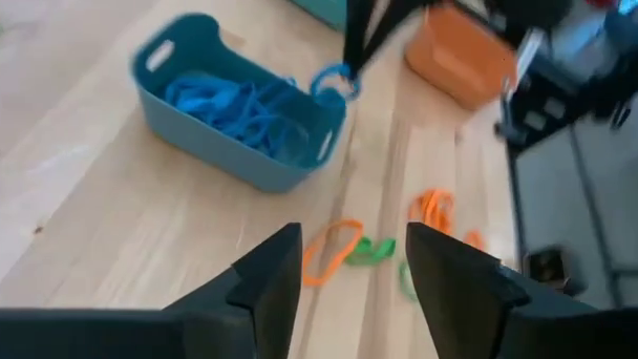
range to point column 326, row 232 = 299 millimetres.
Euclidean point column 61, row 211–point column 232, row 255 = 116 millimetres.
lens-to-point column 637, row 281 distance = 1931 millimetres.
